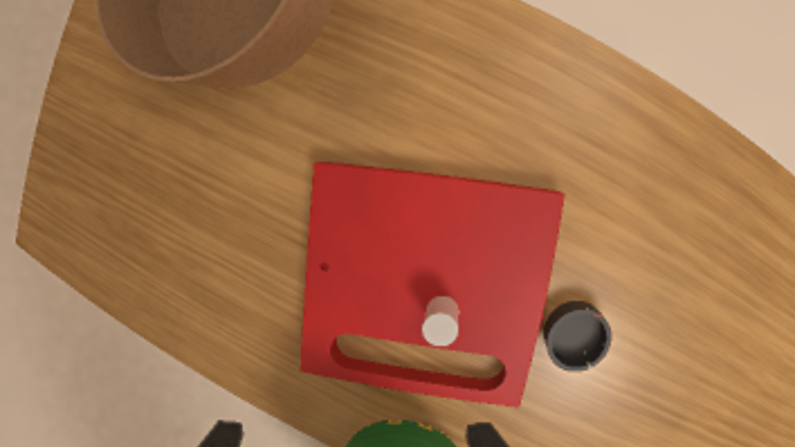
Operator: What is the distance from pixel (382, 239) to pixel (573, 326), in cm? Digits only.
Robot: 10.9
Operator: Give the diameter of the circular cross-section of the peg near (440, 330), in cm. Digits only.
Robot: 1.6
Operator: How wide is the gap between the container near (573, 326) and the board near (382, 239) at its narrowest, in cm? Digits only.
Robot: 0.5
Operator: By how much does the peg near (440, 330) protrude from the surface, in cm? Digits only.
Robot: 2.4
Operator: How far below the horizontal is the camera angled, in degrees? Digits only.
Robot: 77
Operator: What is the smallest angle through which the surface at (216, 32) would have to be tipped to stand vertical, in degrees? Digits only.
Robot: 90
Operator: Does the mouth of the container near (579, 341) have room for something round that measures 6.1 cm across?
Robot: No
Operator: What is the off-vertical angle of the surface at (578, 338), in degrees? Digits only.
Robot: 90
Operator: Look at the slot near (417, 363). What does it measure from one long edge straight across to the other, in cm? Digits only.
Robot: 2.1
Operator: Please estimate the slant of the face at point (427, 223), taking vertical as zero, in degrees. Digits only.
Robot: 90
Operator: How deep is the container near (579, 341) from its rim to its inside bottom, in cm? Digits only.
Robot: 1.1
